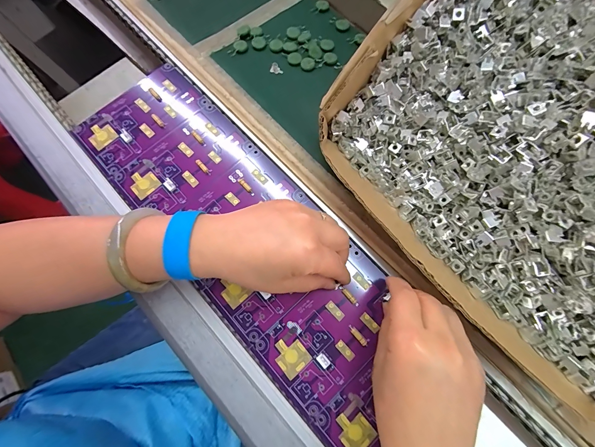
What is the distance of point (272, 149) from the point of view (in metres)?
0.312

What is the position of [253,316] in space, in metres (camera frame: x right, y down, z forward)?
(-0.042, 0.090, 0.277)

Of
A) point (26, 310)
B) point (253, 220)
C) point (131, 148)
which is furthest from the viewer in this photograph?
point (131, 148)

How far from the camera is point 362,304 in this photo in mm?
278

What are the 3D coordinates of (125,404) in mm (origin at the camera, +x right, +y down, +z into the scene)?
(-208, 219, 352)

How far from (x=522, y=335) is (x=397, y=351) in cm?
12.6

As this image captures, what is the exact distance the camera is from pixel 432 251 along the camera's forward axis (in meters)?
0.247

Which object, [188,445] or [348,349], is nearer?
[348,349]

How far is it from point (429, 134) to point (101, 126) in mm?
372

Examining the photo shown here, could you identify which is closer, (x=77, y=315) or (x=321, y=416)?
(x=321, y=416)

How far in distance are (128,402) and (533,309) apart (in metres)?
0.445

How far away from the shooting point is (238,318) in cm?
27.8

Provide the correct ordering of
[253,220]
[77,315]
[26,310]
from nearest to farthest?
[253,220], [26,310], [77,315]

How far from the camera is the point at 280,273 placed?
211 millimetres

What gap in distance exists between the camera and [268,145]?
31.3 centimetres

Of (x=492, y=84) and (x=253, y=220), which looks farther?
(x=492, y=84)

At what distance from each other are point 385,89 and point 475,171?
115 millimetres

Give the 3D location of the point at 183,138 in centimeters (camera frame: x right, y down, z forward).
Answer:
(-13.2, -9.8, 33.1)

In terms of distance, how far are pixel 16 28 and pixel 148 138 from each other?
0.908m

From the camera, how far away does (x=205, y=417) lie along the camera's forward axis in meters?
0.373

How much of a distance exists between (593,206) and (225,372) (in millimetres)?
331

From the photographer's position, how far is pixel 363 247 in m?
0.289

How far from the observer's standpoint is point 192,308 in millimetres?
275
